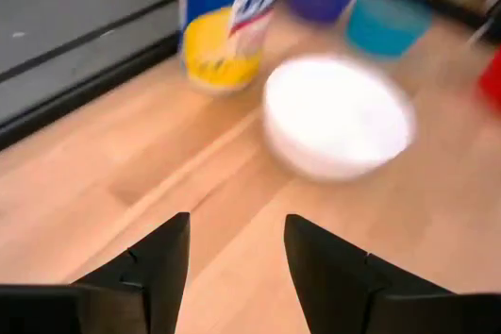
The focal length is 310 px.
my fingertips and the white bowl at 337,116, less than 15 centimeters apart? True or false?
Answer: False.
